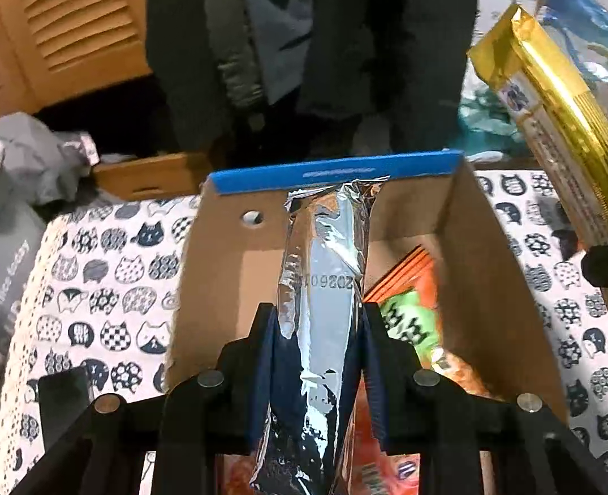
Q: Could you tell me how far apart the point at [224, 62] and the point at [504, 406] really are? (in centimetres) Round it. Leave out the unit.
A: 55
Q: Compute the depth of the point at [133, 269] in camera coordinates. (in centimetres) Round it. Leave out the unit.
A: 37
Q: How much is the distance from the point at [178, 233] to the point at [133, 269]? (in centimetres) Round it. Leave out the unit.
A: 7
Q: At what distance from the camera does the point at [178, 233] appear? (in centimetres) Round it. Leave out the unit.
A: 39
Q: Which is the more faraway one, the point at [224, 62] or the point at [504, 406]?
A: point at [224, 62]
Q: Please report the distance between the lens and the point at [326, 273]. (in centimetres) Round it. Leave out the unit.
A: 11
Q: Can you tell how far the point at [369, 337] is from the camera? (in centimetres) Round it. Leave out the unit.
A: 10
